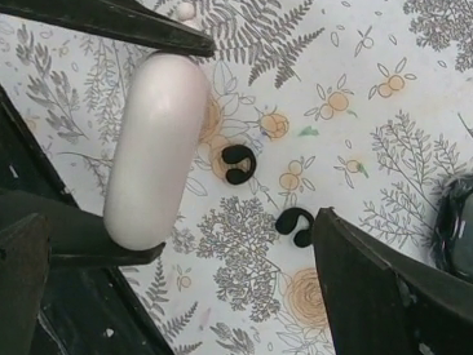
The approach depth from the fingertips to the white charging case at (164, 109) is about 2.4 cm.
The TCP must translate sideways to align with the white charging case, by 0.5 cm to the left.
